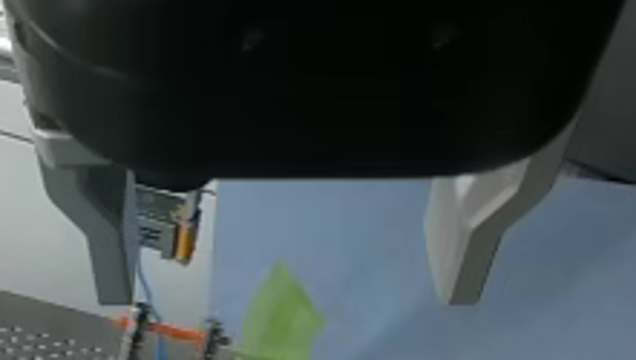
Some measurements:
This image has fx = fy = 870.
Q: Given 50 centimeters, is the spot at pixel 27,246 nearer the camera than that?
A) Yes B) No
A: B)
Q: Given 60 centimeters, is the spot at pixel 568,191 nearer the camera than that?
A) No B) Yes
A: A)
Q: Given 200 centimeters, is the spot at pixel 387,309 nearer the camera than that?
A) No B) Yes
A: B)
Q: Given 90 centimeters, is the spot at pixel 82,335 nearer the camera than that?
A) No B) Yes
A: B)
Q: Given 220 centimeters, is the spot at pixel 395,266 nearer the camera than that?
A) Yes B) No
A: A)
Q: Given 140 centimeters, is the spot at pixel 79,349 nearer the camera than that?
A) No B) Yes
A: B)
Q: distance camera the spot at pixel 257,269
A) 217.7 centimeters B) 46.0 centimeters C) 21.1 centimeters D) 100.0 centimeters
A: D)
